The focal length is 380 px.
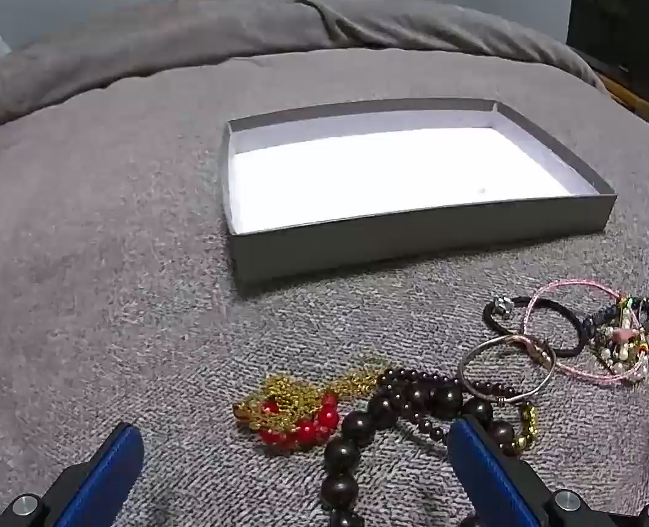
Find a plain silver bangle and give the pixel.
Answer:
[507, 370]

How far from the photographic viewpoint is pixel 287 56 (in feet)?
2.11

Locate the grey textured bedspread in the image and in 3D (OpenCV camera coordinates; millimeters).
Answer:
(82, 312), at (-155, 27, 205)

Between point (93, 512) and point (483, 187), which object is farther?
point (483, 187)

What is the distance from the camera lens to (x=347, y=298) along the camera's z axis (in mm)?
205

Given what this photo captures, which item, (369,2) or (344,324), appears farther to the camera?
(369,2)

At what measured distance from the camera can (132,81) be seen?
1.987 feet

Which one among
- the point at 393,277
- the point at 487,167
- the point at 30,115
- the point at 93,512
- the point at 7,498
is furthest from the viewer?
the point at 30,115

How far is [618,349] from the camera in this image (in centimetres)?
16.2

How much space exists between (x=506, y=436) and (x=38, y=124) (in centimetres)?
80.5

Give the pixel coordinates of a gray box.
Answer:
(418, 232)

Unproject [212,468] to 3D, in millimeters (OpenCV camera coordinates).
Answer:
(-45, 82, 131)

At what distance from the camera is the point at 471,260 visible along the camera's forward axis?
0.23m

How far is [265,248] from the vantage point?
0.652 feet

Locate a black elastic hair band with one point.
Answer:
(541,324)

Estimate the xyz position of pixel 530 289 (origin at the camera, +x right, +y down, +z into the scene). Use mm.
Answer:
(126, 12, 206)

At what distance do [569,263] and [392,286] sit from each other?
0.13 metres

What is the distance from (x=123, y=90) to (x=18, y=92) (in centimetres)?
33.1

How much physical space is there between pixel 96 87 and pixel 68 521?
0.83 meters

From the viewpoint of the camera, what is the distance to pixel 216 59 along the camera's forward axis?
653 mm

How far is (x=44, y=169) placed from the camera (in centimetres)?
37.3
